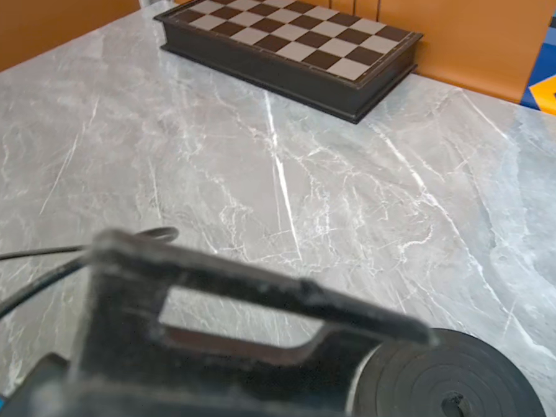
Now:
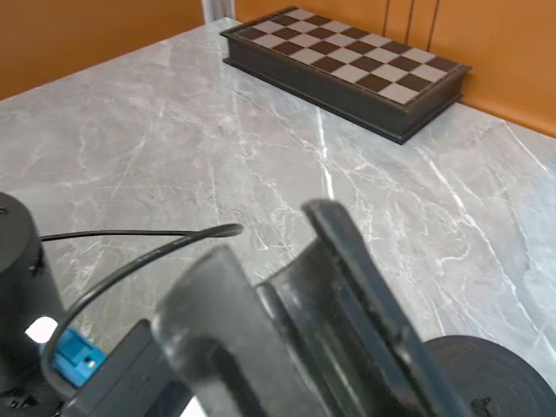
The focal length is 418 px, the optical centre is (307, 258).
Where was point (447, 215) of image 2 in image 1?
[407, 195]
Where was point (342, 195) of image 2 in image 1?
[296, 184]
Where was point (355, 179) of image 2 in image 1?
[309, 165]
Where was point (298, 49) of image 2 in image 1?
[239, 29]
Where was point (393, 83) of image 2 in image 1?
[342, 58]
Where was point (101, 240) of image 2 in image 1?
[30, 262]
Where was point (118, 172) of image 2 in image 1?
[48, 183]
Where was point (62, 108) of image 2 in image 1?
out of view
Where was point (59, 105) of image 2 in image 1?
out of view
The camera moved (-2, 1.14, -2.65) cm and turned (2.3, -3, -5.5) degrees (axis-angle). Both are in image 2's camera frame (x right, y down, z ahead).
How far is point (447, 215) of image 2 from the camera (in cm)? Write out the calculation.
In image 1: (407, 195)
Lens distortion: small
With the camera's turn undone = (407, 195) rotated by (-2.3, 3, 5.5) degrees = (435, 222)
Disparity in x = 435 - 447 = -12 px
Pixels from centre = 435 - 307 = 128 px
Depth = (focal length · move right - pixels from centre · move ahead) / disparity = (418 · (-2) - 128 · (-2.65)) / (-12) = (-836 - (-339.2)) / (-12) = -496.8 / (-12) = 41.4 cm
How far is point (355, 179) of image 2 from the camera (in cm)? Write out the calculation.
In image 1: (309, 165)
Lens distortion: small, but non-square pixels can throw off triangulation
Estimated depth ≈ 44.0 cm
